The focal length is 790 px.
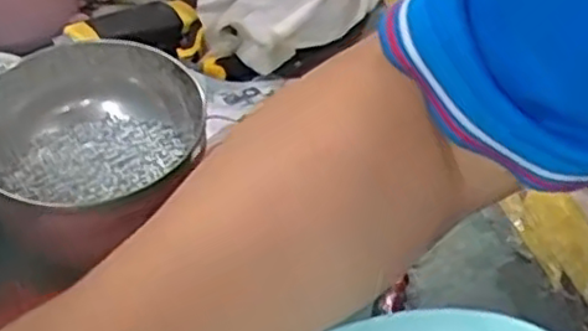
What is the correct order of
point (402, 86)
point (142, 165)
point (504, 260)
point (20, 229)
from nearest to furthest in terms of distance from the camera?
point (402, 86), point (20, 229), point (142, 165), point (504, 260)

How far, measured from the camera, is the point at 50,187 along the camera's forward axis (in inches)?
16.14

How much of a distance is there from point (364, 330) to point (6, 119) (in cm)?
23.1

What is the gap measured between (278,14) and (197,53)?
0.067 m

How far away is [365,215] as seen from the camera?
0.905 ft

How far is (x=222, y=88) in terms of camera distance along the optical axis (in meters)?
0.567

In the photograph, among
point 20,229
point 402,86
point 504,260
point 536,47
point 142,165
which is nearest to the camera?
point 536,47

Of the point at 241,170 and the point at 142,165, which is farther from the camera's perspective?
the point at 142,165

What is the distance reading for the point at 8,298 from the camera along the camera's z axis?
0.395 metres

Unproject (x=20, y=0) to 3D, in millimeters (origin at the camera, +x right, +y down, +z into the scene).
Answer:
(-197, -119, 570)

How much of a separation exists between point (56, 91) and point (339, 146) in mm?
214

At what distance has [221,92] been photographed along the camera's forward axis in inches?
22.22

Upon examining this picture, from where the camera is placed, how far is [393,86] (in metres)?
0.283

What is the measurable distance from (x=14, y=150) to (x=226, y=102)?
0.561ft

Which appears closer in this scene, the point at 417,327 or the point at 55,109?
the point at 417,327

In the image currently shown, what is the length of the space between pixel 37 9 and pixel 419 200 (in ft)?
1.305

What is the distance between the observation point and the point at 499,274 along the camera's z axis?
485mm

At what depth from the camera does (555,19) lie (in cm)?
24.8

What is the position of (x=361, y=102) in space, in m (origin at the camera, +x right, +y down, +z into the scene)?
(0.023, -0.022, 0.276)

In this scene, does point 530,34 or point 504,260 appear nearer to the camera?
point 530,34

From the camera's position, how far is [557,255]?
1.457 feet

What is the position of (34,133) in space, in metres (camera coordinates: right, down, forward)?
(-0.143, -0.018, 0.433)

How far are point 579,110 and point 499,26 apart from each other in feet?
0.122
